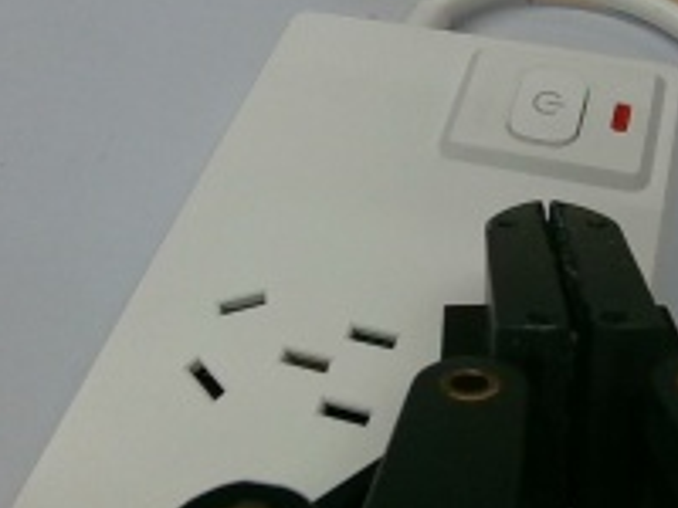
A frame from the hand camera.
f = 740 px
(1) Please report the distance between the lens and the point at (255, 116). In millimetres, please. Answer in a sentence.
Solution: Seen from the camera, the point at (255, 116) lies at a depth of 150 mm.
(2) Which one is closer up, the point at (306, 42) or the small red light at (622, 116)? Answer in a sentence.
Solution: Of the point at (306, 42) and the small red light at (622, 116), the one in front from the camera's view is the small red light at (622, 116).
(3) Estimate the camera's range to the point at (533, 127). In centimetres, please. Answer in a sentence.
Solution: The point at (533, 127) lies at roughly 13.1 cm from the camera.
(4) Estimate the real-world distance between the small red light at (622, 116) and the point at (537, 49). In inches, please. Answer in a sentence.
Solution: The actual distance between the small red light at (622, 116) and the point at (537, 49) is close to 1.0 in.
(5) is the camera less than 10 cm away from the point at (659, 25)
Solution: No.
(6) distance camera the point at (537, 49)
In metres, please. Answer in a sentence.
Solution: Measured from the camera, the point at (537, 49) is 0.143 m away.
